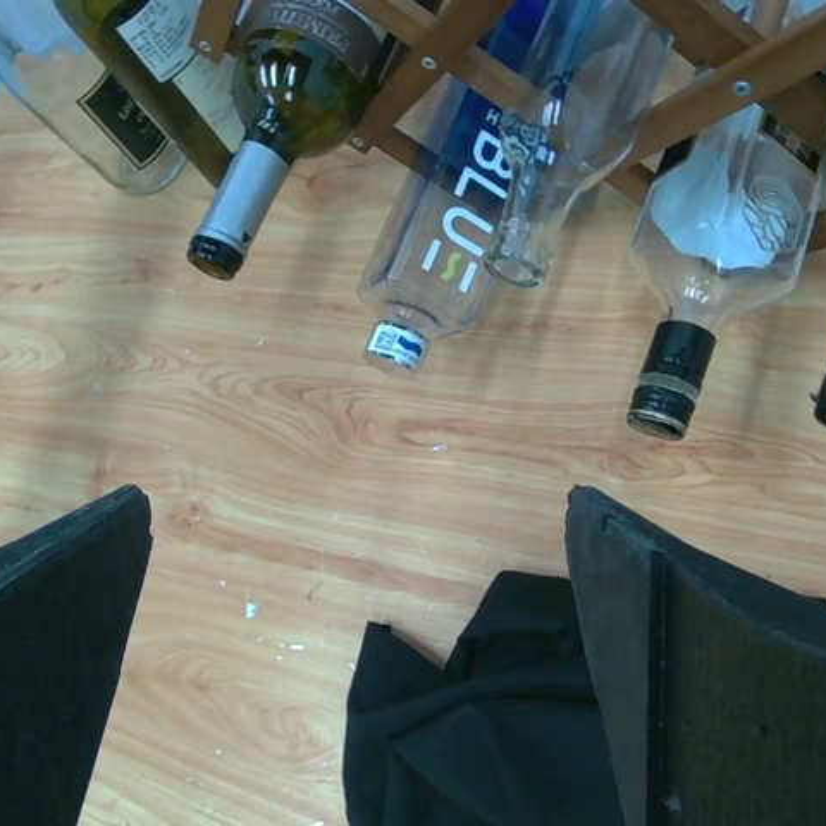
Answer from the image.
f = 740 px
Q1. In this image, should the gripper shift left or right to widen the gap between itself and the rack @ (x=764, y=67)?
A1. left

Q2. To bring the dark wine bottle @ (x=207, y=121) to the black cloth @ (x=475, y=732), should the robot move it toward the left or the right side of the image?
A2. right

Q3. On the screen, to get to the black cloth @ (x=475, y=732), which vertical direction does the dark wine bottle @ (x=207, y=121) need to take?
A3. down

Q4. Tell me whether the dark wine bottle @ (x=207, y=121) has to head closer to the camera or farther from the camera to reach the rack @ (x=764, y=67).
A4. closer

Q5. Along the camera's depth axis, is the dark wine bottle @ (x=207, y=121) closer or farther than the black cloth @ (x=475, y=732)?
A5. farther

